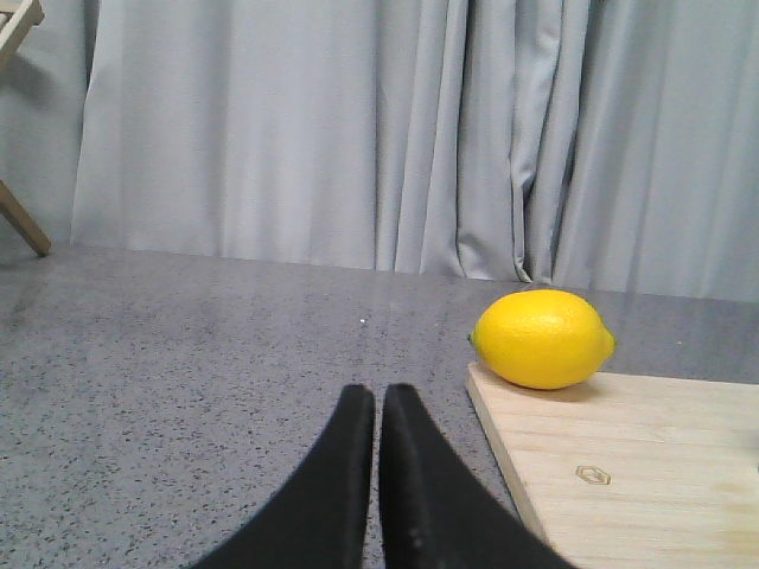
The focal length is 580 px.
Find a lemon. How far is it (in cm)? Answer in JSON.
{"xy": [542, 337], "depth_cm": 37.2}
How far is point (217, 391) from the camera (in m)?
0.393
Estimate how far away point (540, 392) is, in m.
0.396
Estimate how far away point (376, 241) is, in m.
0.761
